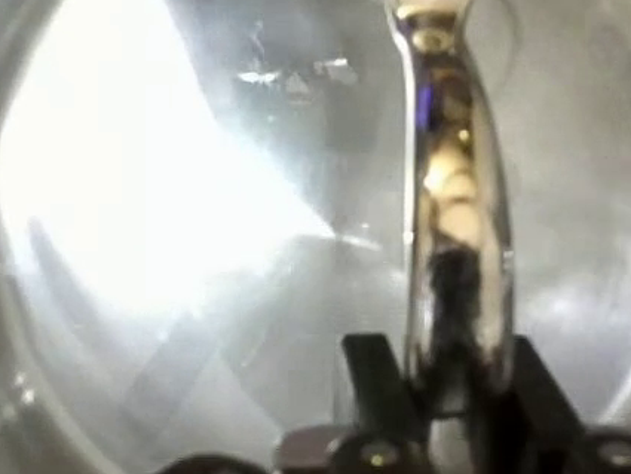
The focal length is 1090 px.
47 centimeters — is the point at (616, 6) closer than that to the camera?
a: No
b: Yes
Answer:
b
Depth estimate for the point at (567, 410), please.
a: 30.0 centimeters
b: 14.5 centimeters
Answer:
b
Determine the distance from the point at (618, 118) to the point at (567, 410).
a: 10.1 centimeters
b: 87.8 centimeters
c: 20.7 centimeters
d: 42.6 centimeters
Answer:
c
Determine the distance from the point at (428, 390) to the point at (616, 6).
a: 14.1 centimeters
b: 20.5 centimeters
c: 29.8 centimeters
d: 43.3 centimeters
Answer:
b
